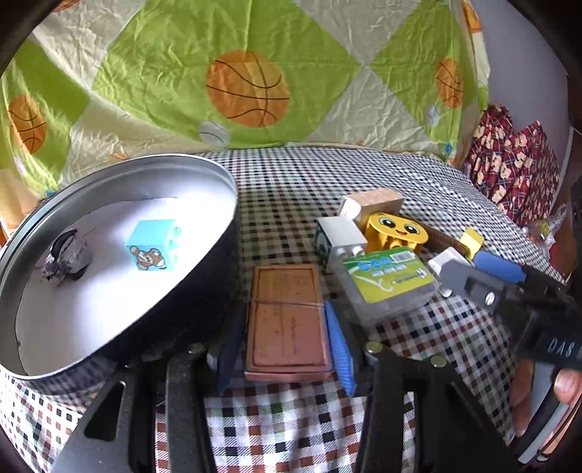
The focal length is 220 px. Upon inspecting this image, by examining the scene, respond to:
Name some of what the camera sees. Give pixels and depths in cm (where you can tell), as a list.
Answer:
- light blue bear block [152, 243]: 14.3 cm
- round metal tin [120, 174]: 21.6 cm
- flat copper-brown box [287, 320]: 11.0 cm
- red patterned fabric [509, 163]

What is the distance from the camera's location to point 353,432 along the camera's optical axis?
9.0cm

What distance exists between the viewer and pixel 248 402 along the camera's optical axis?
0.103m

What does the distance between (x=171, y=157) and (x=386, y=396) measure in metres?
0.262

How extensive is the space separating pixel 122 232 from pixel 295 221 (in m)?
0.195

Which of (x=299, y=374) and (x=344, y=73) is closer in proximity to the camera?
(x=299, y=374)

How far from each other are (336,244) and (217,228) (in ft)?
0.347

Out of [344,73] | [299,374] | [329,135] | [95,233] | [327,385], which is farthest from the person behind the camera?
[329,135]

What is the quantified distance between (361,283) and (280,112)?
1.214 ft

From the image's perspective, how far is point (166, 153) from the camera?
37.8cm

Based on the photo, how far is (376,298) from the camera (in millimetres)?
135

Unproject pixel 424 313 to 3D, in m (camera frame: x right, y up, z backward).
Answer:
(0.116, -0.054, -0.152)

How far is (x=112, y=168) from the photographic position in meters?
0.207

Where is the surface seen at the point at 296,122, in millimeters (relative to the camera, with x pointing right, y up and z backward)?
(24, 254, -395)

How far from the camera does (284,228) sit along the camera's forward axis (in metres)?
0.227

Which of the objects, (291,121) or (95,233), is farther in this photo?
(291,121)

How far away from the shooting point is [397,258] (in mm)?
162

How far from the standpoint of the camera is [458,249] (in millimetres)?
197
